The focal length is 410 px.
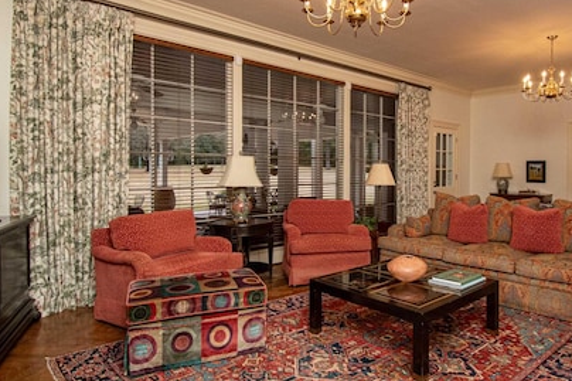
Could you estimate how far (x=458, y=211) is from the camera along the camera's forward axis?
4377mm

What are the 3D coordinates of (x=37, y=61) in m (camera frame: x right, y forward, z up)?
(-2.04, 3.73, 1.08)

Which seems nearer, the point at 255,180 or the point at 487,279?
the point at 487,279

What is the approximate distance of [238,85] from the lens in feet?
16.3

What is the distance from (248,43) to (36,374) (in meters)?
3.80

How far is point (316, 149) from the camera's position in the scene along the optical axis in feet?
18.9

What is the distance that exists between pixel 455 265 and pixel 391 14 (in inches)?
111

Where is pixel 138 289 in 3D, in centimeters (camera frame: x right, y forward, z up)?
(-93, 282, -63)

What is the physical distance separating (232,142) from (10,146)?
2049 mm

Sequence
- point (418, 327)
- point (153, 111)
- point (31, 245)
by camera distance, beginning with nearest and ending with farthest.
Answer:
point (418, 327), point (31, 245), point (153, 111)

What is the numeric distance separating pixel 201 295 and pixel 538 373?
213 centimetres

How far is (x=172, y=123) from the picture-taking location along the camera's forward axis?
4573 mm

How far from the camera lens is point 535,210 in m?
3.96

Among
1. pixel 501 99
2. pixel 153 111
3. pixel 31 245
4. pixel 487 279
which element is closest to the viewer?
pixel 487 279

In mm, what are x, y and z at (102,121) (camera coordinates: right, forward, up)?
(-1627, 3982, 636)

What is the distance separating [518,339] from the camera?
9.18 ft

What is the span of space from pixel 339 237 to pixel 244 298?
6.07 ft

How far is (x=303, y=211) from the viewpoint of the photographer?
15.7ft

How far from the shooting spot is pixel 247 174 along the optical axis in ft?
14.4

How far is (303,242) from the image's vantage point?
4.32 m

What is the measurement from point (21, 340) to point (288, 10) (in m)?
3.72

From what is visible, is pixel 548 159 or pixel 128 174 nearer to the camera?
pixel 128 174

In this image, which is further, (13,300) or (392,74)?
(392,74)
